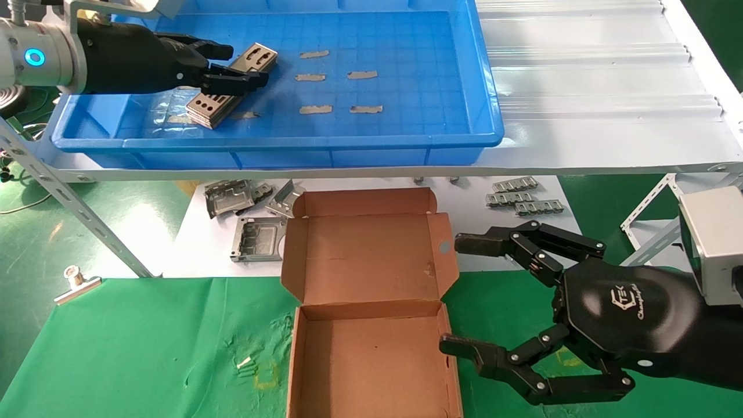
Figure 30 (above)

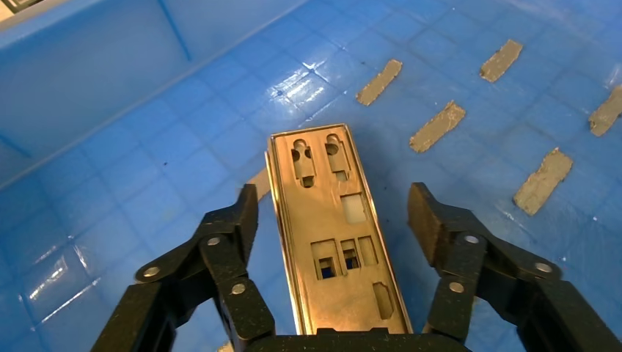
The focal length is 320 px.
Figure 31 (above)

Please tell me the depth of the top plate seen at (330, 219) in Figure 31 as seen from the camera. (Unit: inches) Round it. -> 6
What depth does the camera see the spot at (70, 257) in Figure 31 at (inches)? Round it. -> 7
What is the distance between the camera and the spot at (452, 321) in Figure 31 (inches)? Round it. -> 3
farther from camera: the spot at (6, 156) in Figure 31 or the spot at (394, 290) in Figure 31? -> spot at (6, 156) in Figure 31
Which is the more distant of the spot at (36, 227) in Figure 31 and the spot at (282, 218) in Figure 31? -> spot at (36, 227) in Figure 31
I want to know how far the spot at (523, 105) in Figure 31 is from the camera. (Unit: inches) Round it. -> 8
